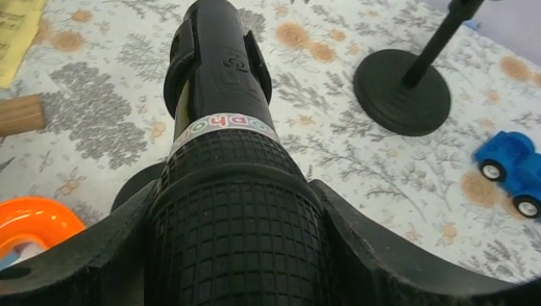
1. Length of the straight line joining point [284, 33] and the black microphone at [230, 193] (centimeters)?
That's roughly 45.0 cm.
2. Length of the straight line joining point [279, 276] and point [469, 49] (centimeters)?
That's roughly 58.1 cm.
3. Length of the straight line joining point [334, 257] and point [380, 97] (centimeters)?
That's roughly 41.1 cm.
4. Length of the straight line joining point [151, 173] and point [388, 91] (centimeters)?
That's roughly 26.8 cm.
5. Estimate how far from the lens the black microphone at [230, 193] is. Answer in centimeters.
Approximately 10.4 cm.
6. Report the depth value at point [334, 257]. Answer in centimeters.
Roughly 10.3 cm from the viewpoint.
